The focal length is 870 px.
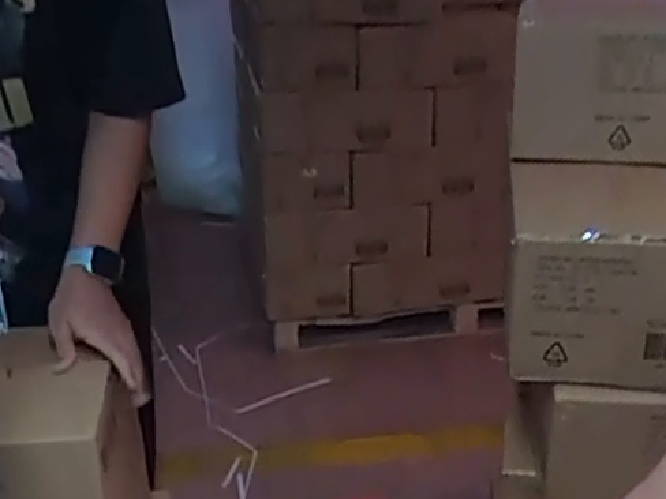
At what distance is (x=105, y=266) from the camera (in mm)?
1109

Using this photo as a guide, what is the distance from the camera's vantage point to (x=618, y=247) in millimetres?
847

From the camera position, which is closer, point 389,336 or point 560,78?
point 560,78

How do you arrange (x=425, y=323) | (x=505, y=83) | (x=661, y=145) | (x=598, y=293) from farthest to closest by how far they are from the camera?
(x=425, y=323) > (x=505, y=83) > (x=661, y=145) > (x=598, y=293)

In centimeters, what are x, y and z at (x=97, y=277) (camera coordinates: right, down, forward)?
(-29.0, 3.5, 108.6)

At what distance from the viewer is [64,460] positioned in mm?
965

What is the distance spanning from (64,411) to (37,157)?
34.2cm

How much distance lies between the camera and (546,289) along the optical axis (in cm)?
86.8

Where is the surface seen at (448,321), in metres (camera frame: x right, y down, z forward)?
(0.368, 0.229, 2.763)

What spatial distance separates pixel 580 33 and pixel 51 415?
82.9cm

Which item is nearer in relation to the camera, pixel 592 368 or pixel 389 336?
pixel 592 368

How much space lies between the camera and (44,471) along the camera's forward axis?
96.4 centimetres

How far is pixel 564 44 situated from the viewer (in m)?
1.081

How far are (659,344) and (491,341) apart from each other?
74.80 inches

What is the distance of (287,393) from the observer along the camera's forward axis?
255.0 cm

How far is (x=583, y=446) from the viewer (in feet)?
3.098

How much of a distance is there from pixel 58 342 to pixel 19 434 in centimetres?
16.7

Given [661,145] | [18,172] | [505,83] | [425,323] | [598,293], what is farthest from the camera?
[425,323]

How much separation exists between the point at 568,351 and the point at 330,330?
1.841 meters

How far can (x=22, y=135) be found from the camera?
3.865ft

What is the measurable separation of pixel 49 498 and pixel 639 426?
661mm

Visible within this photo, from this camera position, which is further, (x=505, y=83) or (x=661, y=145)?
(x=505, y=83)

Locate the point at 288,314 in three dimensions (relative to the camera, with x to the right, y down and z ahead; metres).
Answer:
(-0.136, 0.200, 2.694)
